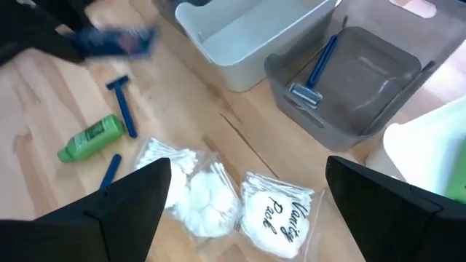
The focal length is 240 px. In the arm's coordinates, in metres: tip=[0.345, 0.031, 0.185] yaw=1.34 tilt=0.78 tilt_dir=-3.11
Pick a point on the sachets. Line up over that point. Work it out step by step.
Sachets: at (218, 196)
Going straight down, the gripper lands at: (280, 203)
Gap right in the image ≈ -0.071 m
Gap up in the image ≈ 0.009 m
Image right, in the arm's axes = (cos(yaw), sin(yaw)) = (cos(1.34), sin(1.34)) = (0.229, 0.973)
Image up, in the arm's axes = (-sin(yaw), cos(yaw)) = (-0.973, 0.229)
Move = gap right × image right + gap up × image up = -0.071 × (0.229, 0.973) + 0.009 × (-0.973, 0.229) = (-0.025, -0.067) m
Target = tip + move = (0.345, 0.031) + (-0.025, -0.067) = (0.320, -0.036) m
Distance to move = √((-0.025)² + (-0.067)²) = 0.072 m
Lined up to begin with (within 0.02 m)? 0.072 ≥ 0.02, so no
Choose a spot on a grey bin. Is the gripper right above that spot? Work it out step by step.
Grey bin: at (378, 102)
Going straight down, the gripper lands at: (280, 203)
Gap right in the image ≈ 0.134 m
Gap up in the image ≈ 0.125 m
Image right, in the arm's axes = (cos(yaw), sin(yaw)) = (cos(1.34), sin(1.34)) = (0.229, 0.973)
Image up, in the arm's axes = (-sin(yaw), cos(yaw)) = (-0.973, 0.229)
Move = gap right × image right + gap up × image up = 0.134 × (0.229, 0.973) + 0.125 × (-0.973, 0.229) = (-0.091, 0.159) m
Target = tip + move = (0.345, 0.031) + (-0.091, 0.159) = (0.254, 0.190) m
Distance to move = √((-0.091)² + 0.159²) = 0.183 m
Lined up (within 0.02 m)? 0.183 ≥ 0.02, so no
